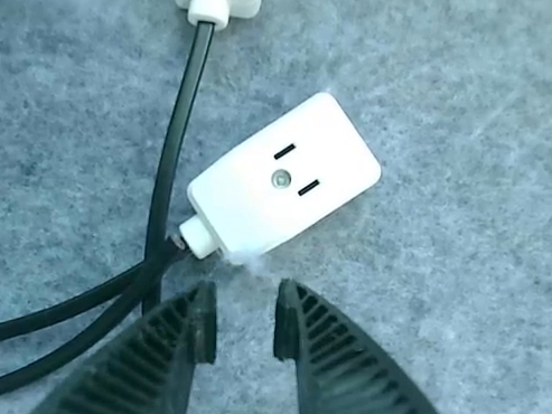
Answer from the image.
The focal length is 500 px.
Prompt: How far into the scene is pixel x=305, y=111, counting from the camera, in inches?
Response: Maybe 5.4 inches.

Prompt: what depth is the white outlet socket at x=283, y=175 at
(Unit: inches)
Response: I'd estimate 5.4 inches.

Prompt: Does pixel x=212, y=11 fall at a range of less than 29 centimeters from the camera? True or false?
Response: True

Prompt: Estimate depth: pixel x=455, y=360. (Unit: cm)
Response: Around 15.4 centimeters.

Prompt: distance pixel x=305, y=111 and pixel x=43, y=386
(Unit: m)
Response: About 0.111 meters, straight-line.

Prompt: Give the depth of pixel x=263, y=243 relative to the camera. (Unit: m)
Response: It's roughly 0.134 meters from the lens.

